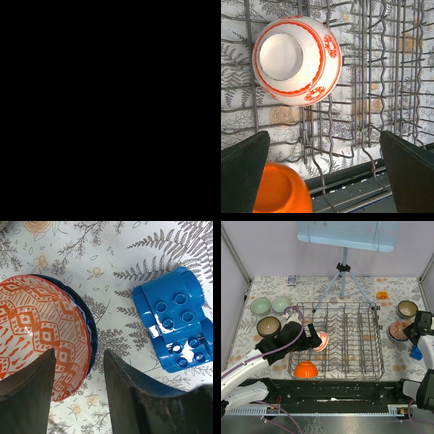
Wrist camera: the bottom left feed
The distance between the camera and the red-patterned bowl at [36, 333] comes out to 7.0in.
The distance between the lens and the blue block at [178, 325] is 6.6in.
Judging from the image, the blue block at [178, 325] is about 3.7in long.
